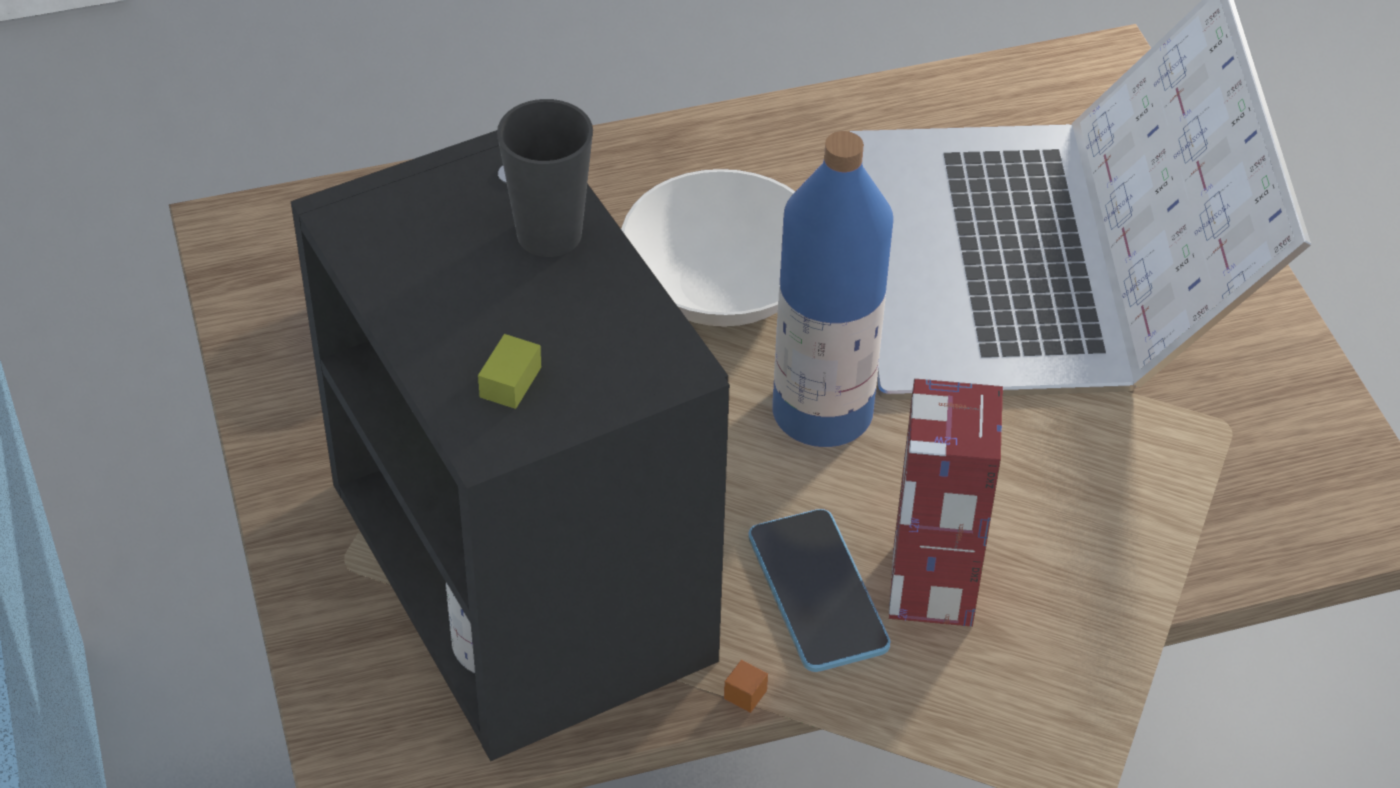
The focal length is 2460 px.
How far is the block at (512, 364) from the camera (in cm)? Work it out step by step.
Real size ≈ 4.9 cm
Opposite edges: (491, 400), (527, 341)
Size in pixels = √((527 − 491)² + (400 − 341)²) = 69 px
Distance from the camera = focal length × real size ÷ size in pixels = 2460 × 4.9 ÷ 69 = 174.7 cm
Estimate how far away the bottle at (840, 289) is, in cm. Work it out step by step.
Real size ≈ 8.6 cm
Opposite edges: (779, 283), (885, 294)
Size in pixels = √((885 − 779)² + (294 − 283)²) = 107 px
Distance from the camera = focal length × real size ÷ size in pixels = 2460 × 8.6 ÷ 107 = 197.7 cm
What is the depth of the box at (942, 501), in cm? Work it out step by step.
Real size ≈ 7.1 cm
Opposite edges: (899, 496), (992, 508)
Size in pixels = √((992 − 899)² + (508 − 496)²) = 94 px
Distance from the camera = focal length × real size ÷ size in pixels = 2460 × 7.1 ÷ 94 = 185.8 cm
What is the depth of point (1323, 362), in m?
2.18
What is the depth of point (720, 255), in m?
2.25
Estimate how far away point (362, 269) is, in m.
1.77
